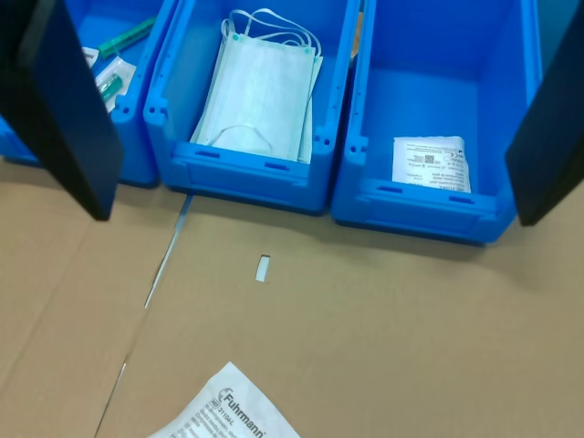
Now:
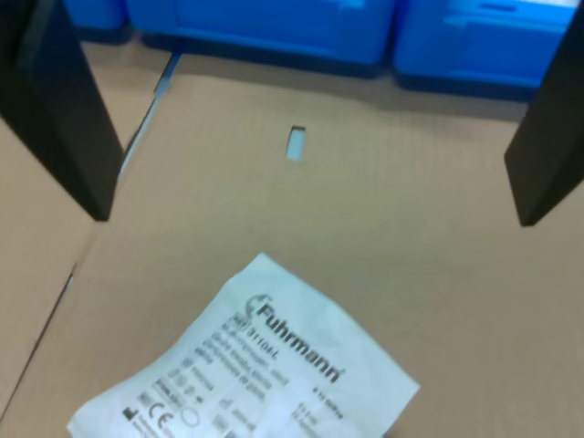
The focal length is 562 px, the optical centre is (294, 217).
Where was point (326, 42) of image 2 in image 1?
[286, 198]
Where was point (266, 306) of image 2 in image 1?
[229, 395]
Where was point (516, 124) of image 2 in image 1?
[410, 255]
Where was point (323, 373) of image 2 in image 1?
[254, 434]
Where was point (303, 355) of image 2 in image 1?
[245, 423]
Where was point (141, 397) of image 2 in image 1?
out of view
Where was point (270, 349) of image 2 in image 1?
[229, 419]
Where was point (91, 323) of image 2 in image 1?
[135, 393]
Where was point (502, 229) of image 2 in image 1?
[383, 335]
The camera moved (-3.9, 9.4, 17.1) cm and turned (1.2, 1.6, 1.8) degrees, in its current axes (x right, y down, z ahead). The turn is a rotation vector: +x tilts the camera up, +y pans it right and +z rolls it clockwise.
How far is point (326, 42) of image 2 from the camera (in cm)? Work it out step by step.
Same point in image 1: (286, 198)
Lens distortion: small
With the camera's turn undone = (286, 198) rotated by (-1.2, -1.6, -1.8) degrees = (270, 210)
Parallax in y = 210 - 42 = 168 px
Pixels from centre = 210 - 217 = -7 px
Depth = (focal length × move down - pixels from centre × move ahead) / parallax = (562 × 9.4 - (-7) × 17.1) / 168 = (5282.8 - (-119.7)) / 168 = 5402.5 / 168 = 32.2 cm
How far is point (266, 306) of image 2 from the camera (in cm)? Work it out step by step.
Same point in image 1: (229, 395)
Lens distortion: small
With the camera's turn undone = (229, 395) rotated by (-1.2, -1.6, -1.8) degrees = (218, 411)
Parallax in y = 411 - 306 = 105 px
Pixels from centre = 411 - 217 = 194 px
Depth = (focal length × move down - pixels from centre × move ahead) / parallax = (562 × 9.4 - 194 × 17.1) / 105 = (5282.8 - 3317.4) / 105 = 1965.4 / 105 = 18.7 cm
